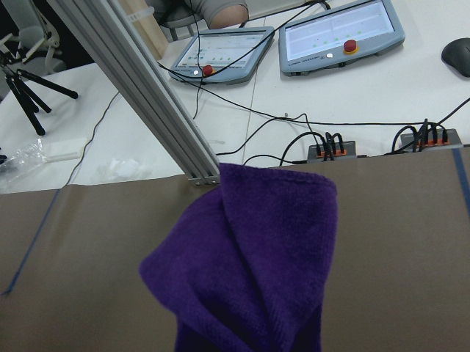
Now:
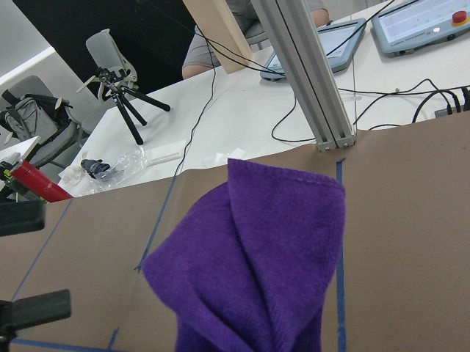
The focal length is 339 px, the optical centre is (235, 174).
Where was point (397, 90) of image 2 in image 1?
[286, 115]
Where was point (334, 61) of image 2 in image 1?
[237, 73]
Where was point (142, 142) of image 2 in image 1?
[43, 133]
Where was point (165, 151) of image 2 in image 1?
[65, 147]
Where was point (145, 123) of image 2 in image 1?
[49, 110]
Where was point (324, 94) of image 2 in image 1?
[183, 140]
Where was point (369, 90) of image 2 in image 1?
[262, 110]
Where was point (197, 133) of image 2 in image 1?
[99, 130]
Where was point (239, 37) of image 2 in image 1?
[150, 28]
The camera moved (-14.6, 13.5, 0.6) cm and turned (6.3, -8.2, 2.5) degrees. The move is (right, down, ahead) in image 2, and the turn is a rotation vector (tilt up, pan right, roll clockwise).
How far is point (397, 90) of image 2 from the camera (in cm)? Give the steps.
Same point in image 1: (286, 115)
Lens distortion: small
With the camera's turn undone = (286, 115) rotated by (-6.3, 8.2, -2.5) degrees = (334, 148)
Disparity in x = 334 - 397 = -63 px
Pixels from centre = 334 - 235 = 99 px
Depth = (focal length * move right - pixels from centre * move ahead) / disparity = (339 * (-14.6) - 99 * 0.6) / (-63) = (-4949.4 - 59.4) / (-63) = -5008.8 / (-63) = 79.5 cm
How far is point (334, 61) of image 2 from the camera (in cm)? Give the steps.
Same point in image 1: (237, 73)
Lens distortion: small
With the camera's turn undone = (237, 73) rotated by (-6.3, 8.2, -2.5) degrees = (282, 111)
Disparity in x = 282 - 334 = -52 px
Pixels from centre = 282 - 235 = 47 px
Depth = (focal length * move right - pixels from centre * move ahead) / disparity = (339 * (-14.6) - 47 * 0.6) / (-52) = (-4949.4 - 28.2) / (-52) = -4977.6 / (-52) = 95.7 cm
